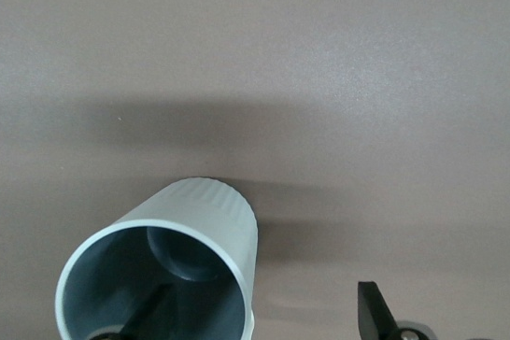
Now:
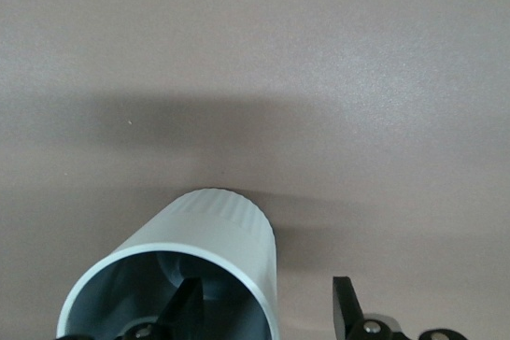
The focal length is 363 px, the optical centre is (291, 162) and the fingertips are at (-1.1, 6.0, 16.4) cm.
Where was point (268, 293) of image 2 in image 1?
[247, 277]
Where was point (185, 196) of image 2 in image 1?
[174, 184]
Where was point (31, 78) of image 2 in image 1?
[27, 80]
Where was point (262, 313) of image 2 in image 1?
[241, 296]
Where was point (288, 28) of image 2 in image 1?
[262, 27]
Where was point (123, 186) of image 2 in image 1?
[115, 177]
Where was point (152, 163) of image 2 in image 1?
[142, 156]
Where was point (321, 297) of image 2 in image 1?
[306, 278]
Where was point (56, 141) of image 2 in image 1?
[52, 138]
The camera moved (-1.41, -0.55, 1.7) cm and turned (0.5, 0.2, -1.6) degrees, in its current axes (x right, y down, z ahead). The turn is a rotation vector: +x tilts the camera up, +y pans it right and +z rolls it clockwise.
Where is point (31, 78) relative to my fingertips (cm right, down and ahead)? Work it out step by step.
In image 1: (27, 80)
Lens distortion: small
With the camera's turn undone = (27, 80) rotated by (-0.5, -0.2, 1.6) degrees = (28, 76)
Disparity in x = 28 − 31 = -3 px, too small to triangulate
Estimated depth ≈ 21.0 cm
Right of the camera ≈ -15.2 cm
Down from the camera ≈ -4.9 cm
Offset = (right, down, depth) − fingertips = (-15.2, -4.9, 21.0) − (-1.1, 6.0, 16.4) = (-14.1, -10.9, 4.6) cm
Between the fingers? no
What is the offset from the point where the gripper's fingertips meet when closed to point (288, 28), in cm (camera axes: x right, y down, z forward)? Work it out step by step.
In image 1: (262, 27)
Lens distortion: small
With the camera's turn undone = (262, 27) rotated by (-0.5, -0.2, 1.6) degrees = (265, 30)
Disparity in x = 265 − 288 = -23 px
Pixels from centre = 265 − 291 = -26 px
Depth = (focal length × move right − pixels from centre × move ahead) ÷ disparity = (363 × (-1.41) − (-26) × 1.7) ÷ (-23) = (-511.83 − (-44.2)) ÷ (-23) = -467.63 ÷ (-23) = 20.3 cm
Right of the camera = (x − centre x) × depth ÷ focal length = (288 − 291) × 20.3 ÷ 363 = -0.2 cm
Down from the camera = (y − centre y) × depth ÷ focal length = (28 − 162) × 20.3 ÷ 363 = -7.5 cm
Offset = (right, down, depth) − fingertips = (-0.2, -7.5, 20.3) − (-1.1, 6.0, 16.4) = (0.9, -13.5, 3.9) cm
Between the fingers? no
